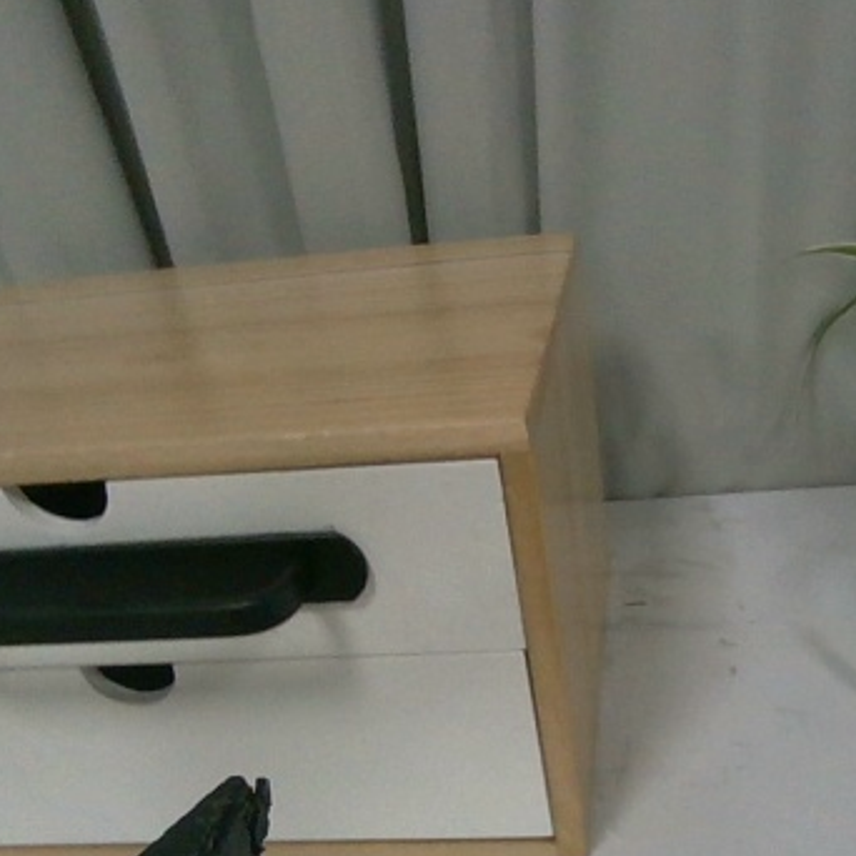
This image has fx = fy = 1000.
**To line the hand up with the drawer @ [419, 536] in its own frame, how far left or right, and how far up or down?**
Go 5.3 cm left and 9.7 cm down.

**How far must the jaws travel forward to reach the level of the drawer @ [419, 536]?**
About 22.7 cm along the axis.

